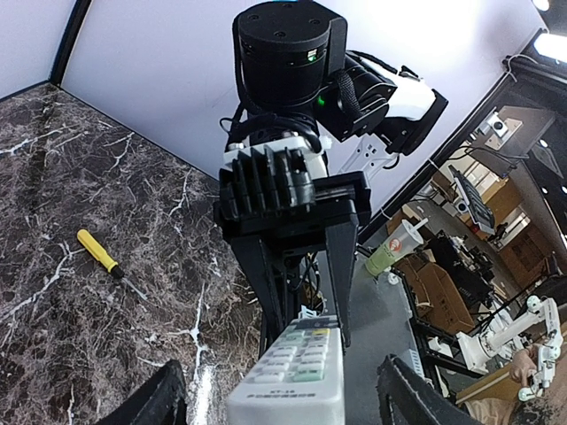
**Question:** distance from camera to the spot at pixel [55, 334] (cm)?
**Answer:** 28.2

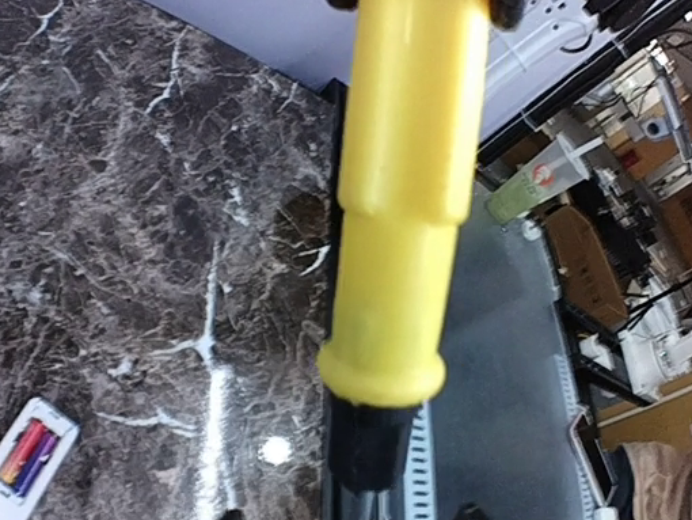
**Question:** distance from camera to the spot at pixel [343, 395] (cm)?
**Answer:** 6.3

